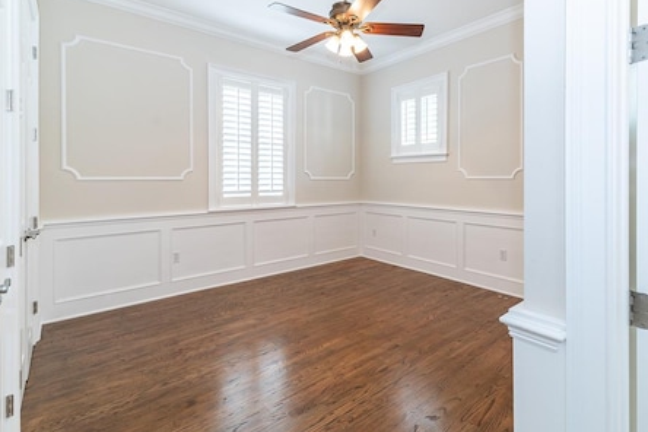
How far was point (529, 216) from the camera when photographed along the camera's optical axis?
0.87 meters

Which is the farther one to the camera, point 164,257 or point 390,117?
point 390,117

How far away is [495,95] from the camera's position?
3.47 m

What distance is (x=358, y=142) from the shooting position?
16.8 ft

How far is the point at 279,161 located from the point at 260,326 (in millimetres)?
2108

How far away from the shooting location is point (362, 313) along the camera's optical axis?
322 centimetres

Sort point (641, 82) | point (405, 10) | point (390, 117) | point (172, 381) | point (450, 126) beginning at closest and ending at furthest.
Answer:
point (641, 82) < point (172, 381) < point (405, 10) < point (450, 126) < point (390, 117)

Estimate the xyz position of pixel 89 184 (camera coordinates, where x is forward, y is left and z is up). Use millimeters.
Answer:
(3404, 2001, 297)

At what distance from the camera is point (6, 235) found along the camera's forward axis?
1.55 metres

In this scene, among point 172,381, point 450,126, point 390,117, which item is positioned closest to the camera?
point 172,381

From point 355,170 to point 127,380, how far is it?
360cm

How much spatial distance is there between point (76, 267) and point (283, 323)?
1827 millimetres

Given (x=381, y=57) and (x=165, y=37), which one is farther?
(x=381, y=57)

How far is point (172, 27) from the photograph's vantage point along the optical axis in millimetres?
3643

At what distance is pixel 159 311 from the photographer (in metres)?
3.47

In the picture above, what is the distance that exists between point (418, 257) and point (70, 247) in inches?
136

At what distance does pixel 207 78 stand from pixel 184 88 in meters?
0.28

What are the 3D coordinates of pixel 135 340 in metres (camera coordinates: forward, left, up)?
(2.92, 1.35, -0.89)

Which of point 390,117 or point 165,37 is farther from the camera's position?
point 390,117

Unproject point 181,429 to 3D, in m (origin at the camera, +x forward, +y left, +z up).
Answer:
(1.92, 0.66, -1.01)

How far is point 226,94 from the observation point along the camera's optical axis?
13.2 ft

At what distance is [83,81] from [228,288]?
2.32m

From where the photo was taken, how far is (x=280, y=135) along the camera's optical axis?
4461 mm
